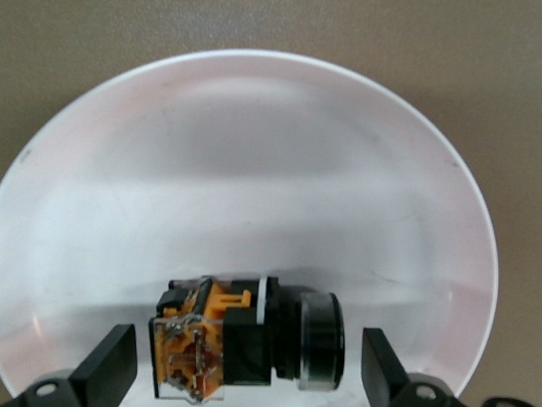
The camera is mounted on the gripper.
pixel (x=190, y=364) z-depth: 0.13 m
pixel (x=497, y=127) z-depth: 0.14 m
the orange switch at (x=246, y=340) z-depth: 0.13 m
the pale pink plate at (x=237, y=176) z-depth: 0.14 m
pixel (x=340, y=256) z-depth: 0.15 m
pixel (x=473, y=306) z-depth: 0.15 m
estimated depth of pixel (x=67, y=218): 0.14 m
